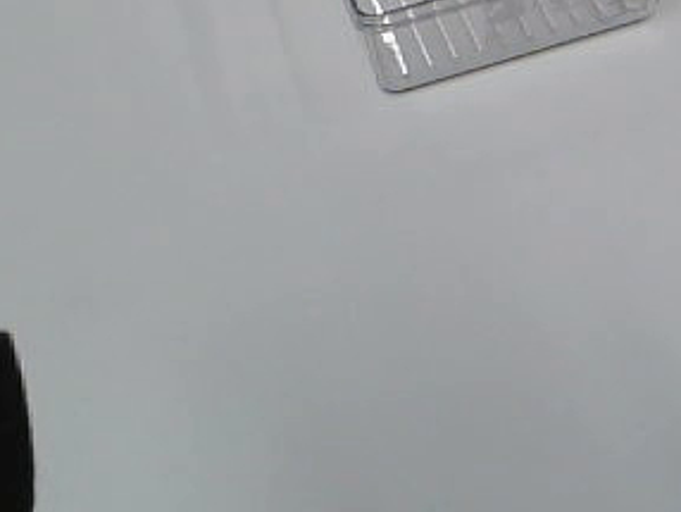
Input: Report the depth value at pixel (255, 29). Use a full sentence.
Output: The range from the camera to pixel (255, 29) is 50.2 centimetres.
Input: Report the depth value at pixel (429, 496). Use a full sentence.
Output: The range from the camera to pixel (429, 496) is 37.8 centimetres.
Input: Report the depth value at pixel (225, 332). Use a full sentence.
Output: The range from the camera to pixel (225, 332) is 42.1 centimetres.
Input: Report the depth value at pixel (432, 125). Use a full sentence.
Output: The range from the camera to pixel (432, 125) is 46.0 centimetres.
